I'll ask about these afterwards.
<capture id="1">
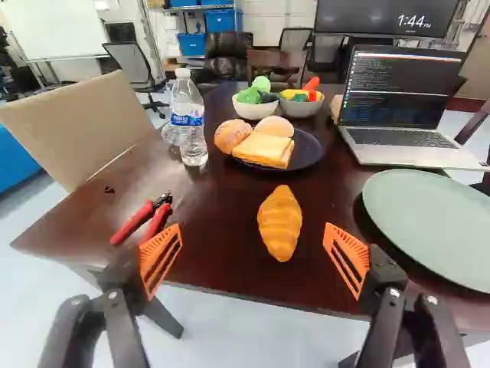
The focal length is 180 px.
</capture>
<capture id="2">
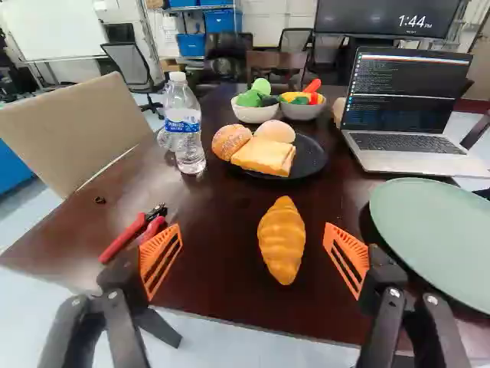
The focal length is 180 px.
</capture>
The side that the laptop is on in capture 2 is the right.
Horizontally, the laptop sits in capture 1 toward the right.
